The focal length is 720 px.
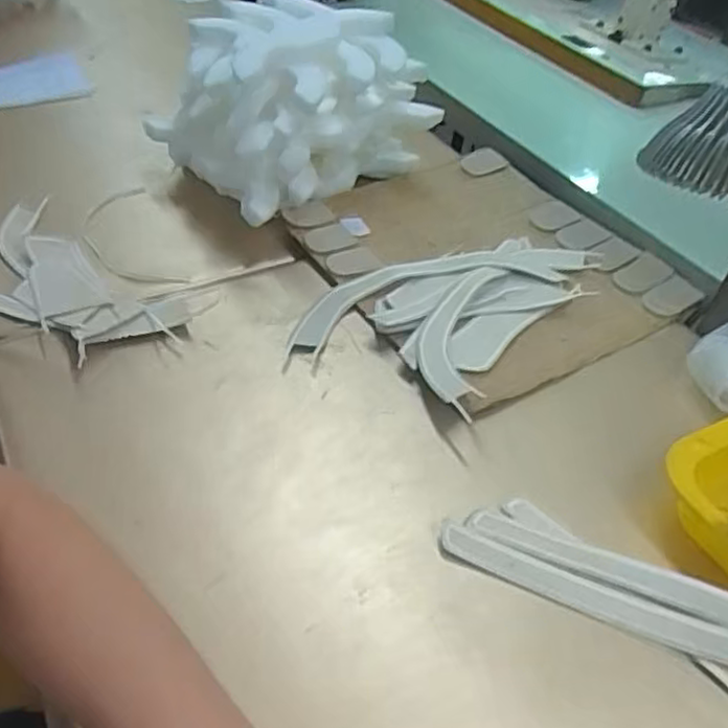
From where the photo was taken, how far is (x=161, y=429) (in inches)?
19.01

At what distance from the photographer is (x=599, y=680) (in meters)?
0.401

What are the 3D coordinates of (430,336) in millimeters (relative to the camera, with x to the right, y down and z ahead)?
(51, -23, 560)

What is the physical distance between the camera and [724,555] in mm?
432

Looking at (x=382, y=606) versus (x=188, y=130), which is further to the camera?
(x=188, y=130)

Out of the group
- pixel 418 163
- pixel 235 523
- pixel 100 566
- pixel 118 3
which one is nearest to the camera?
pixel 100 566

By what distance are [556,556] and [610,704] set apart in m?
0.081

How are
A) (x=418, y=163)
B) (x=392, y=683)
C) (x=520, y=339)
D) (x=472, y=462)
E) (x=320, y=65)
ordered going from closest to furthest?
(x=392, y=683)
(x=472, y=462)
(x=520, y=339)
(x=320, y=65)
(x=418, y=163)

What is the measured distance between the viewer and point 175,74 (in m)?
0.890

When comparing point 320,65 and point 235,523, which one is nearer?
point 235,523

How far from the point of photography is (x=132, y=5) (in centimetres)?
100.0

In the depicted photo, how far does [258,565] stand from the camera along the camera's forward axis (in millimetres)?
424

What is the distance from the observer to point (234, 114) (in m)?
0.610

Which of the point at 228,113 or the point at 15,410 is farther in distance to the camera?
the point at 228,113

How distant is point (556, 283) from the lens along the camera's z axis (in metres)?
0.622

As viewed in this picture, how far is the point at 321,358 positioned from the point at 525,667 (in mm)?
252

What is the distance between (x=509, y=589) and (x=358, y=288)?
10.60 inches

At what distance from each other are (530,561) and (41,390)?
34.8 cm

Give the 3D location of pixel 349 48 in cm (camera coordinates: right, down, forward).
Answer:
(-1.4, -29.5, 65.0)

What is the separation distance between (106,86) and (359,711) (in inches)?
32.44

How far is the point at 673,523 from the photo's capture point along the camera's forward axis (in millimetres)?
476

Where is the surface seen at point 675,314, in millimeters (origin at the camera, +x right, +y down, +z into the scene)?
(260, -43, 613)

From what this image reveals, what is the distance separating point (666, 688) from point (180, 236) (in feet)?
1.657
